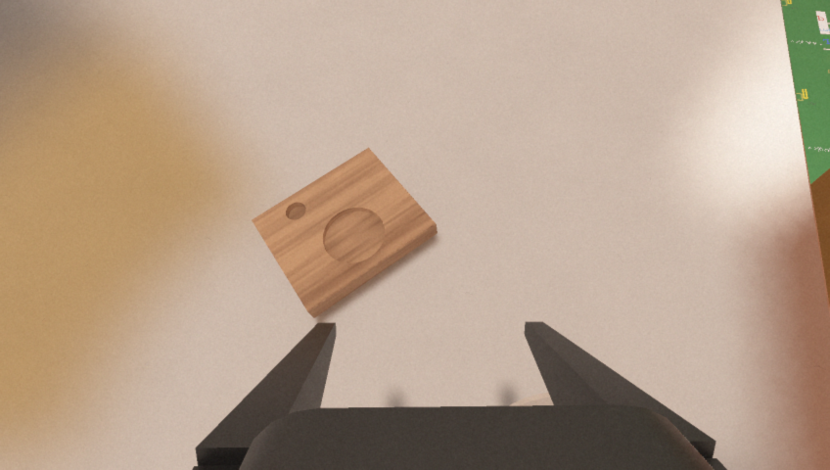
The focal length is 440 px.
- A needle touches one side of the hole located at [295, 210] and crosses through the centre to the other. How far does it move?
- 0.4 inches
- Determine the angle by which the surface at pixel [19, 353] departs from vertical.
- 90°
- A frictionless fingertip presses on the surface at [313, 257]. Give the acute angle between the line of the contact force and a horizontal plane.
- 90°
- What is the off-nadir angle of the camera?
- 29°
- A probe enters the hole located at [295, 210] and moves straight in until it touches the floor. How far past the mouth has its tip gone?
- 0.2 inches
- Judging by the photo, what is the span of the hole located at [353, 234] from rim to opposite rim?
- 1.3 inches
